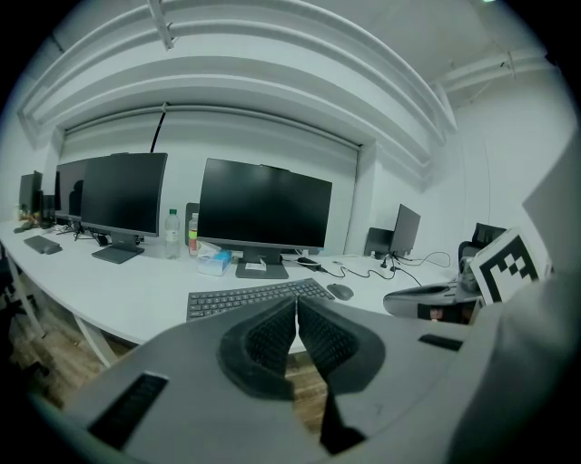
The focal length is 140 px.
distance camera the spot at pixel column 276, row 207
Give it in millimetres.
Approximately 539 millimetres
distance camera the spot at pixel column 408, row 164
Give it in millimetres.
Approximately 1183 millimetres
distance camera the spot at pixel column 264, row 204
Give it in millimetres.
Approximately 524 millimetres
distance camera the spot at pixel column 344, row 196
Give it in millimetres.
Approximately 1186 millimetres
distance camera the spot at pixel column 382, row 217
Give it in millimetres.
Approximately 1110 millimetres
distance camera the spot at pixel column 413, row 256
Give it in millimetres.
Approximately 1286 millimetres
